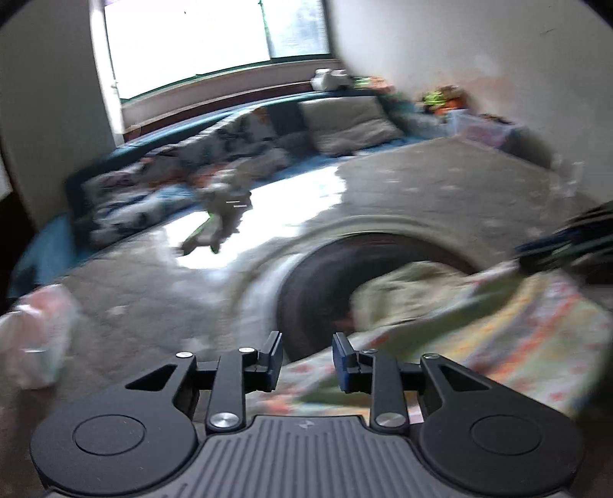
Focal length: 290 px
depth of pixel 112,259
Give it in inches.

Approximately 15.0 inches.

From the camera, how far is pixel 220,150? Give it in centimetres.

Close to 145.3 centimetres.

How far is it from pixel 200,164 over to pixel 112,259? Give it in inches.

About 48.4 inches, straight-line.

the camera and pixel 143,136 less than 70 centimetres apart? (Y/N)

N.

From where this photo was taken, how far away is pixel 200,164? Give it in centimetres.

It's roughly 143.3 centimetres from the lens.

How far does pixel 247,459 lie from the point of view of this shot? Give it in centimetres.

Looks like 4.6 centimetres.

